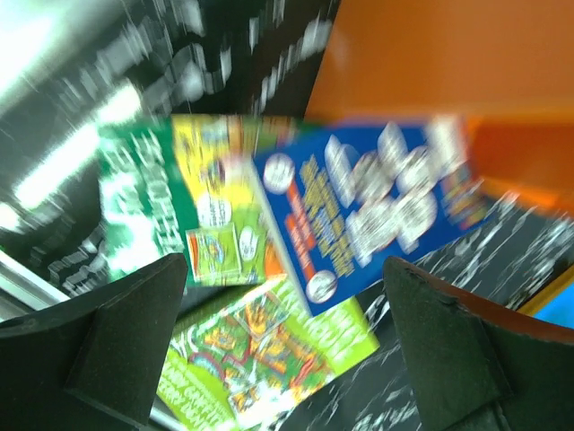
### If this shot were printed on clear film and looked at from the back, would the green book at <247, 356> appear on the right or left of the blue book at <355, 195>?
Right.

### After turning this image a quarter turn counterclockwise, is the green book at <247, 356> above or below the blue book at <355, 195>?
Below.

